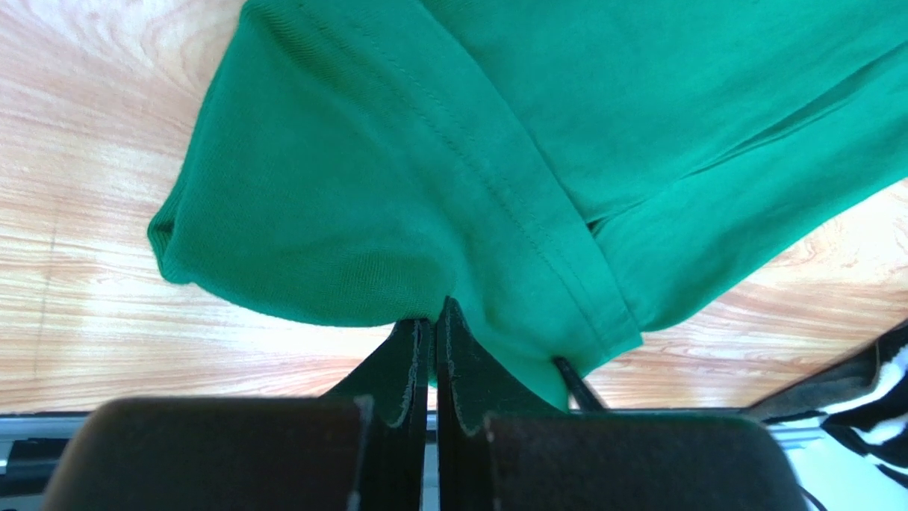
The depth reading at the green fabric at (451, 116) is 5.6in.
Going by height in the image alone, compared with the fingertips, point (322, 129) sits higher.
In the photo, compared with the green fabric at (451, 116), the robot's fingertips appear lower.
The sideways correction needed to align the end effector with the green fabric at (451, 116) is 0.2in to the right.
